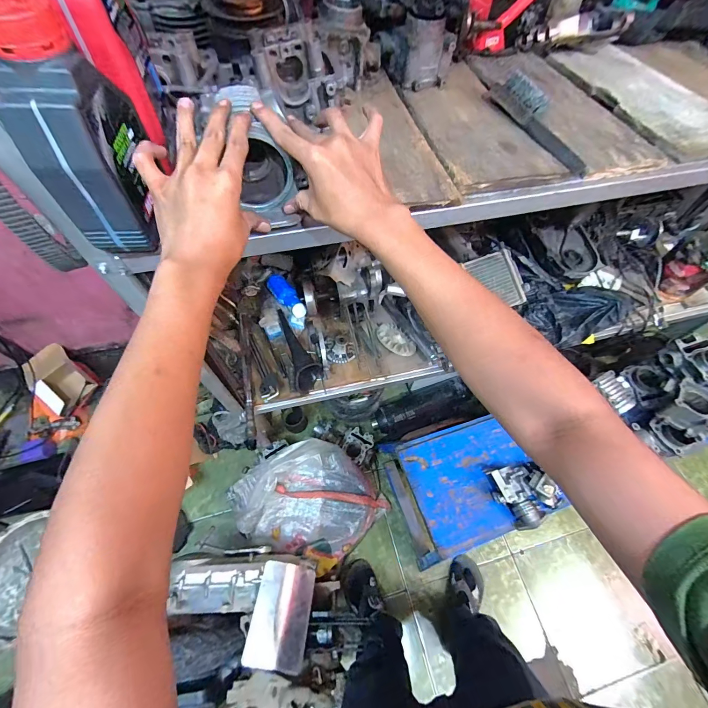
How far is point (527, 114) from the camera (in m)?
0.526
